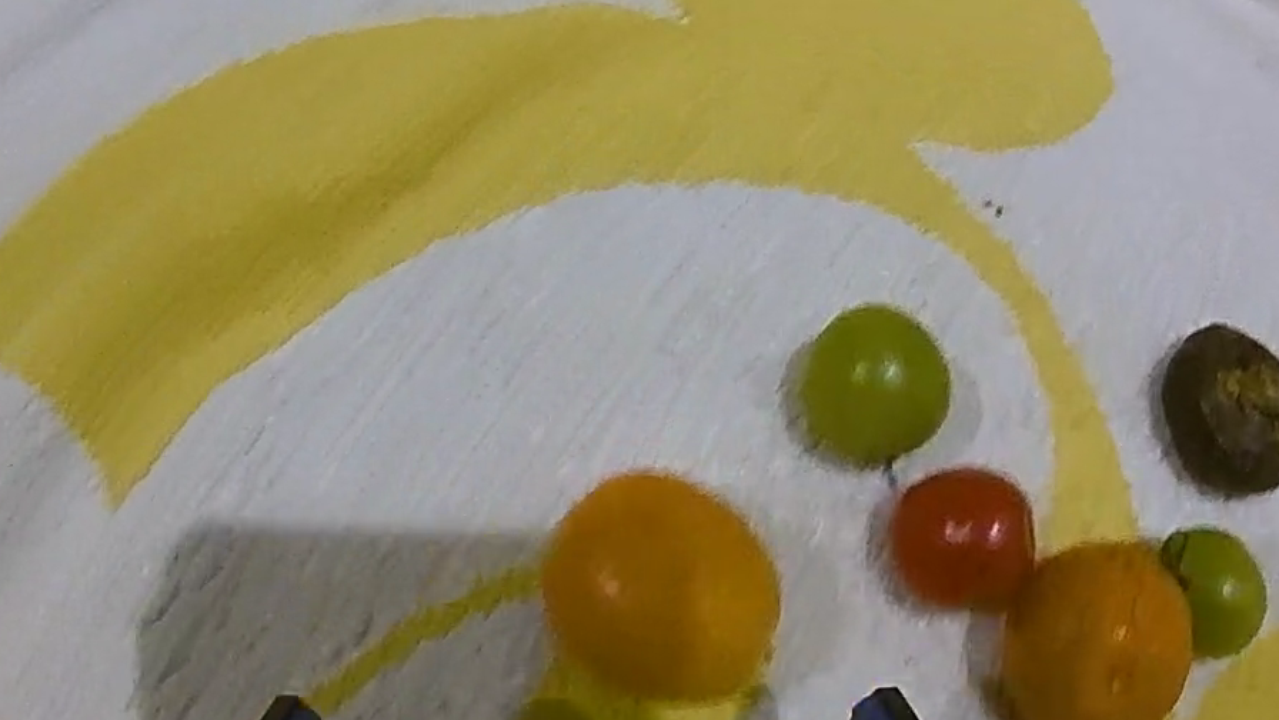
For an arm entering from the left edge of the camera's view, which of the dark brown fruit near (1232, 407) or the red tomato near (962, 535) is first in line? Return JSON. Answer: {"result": "the red tomato"}
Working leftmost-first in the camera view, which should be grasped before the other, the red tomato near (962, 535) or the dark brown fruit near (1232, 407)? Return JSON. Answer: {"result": "the red tomato"}
